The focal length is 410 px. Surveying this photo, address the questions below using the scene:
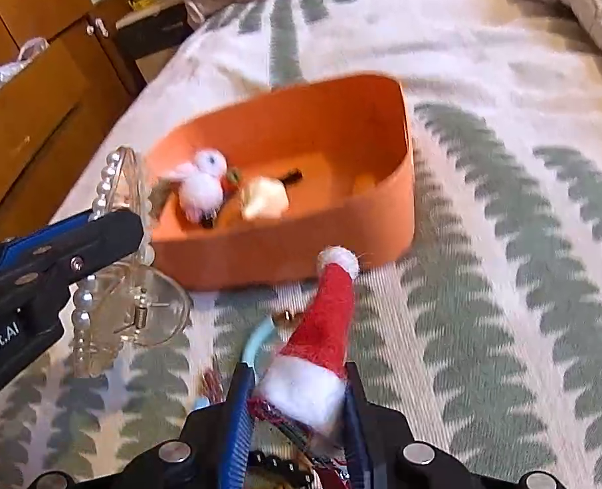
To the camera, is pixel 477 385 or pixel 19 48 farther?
pixel 19 48

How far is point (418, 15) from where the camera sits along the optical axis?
53.4 centimetres

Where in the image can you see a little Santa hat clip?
(318, 341)

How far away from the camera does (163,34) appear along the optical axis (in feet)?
4.658

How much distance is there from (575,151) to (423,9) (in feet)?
1.371

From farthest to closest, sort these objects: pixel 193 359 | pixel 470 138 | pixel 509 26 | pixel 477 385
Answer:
pixel 509 26
pixel 470 138
pixel 193 359
pixel 477 385

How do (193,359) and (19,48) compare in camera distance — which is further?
(19,48)

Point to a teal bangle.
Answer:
(254, 347)

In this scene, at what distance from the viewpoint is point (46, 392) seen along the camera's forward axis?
25.0 cm

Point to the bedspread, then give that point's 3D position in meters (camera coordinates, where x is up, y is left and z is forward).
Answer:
(534, 272), at (-0.014, -0.131, 0.204)

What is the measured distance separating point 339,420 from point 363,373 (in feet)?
0.386

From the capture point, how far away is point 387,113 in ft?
0.956

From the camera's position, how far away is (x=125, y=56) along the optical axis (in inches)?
59.64

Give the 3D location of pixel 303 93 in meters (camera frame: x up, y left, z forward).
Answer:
(0.118, -0.003, 0.305)

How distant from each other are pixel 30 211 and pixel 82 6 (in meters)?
0.909

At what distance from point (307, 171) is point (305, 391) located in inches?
10.04

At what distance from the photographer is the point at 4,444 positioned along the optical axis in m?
0.220

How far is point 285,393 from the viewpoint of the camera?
9.7cm

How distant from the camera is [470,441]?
163 millimetres

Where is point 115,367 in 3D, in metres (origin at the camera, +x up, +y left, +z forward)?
(-0.084, 0.129, 0.256)
